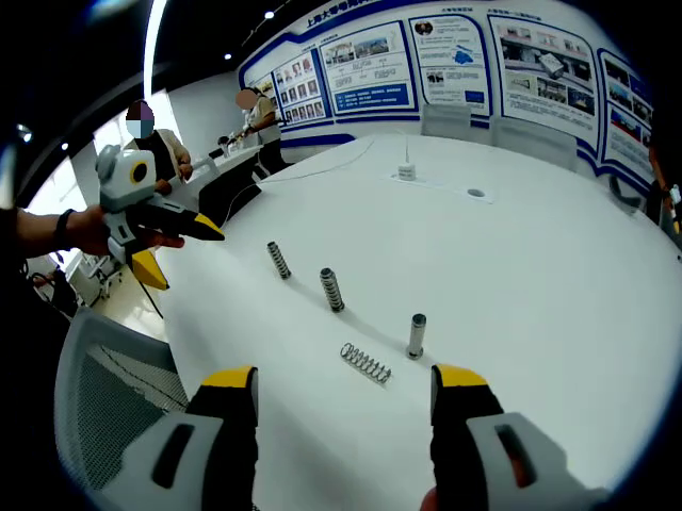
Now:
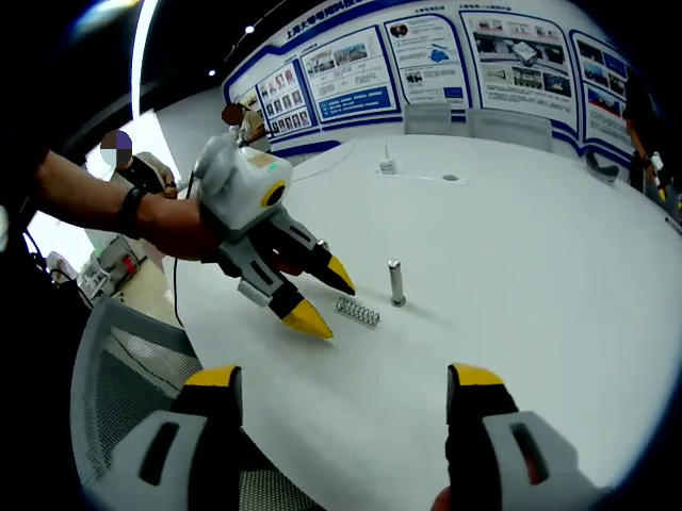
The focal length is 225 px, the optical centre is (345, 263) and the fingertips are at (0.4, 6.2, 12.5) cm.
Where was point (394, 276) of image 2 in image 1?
[417, 331]
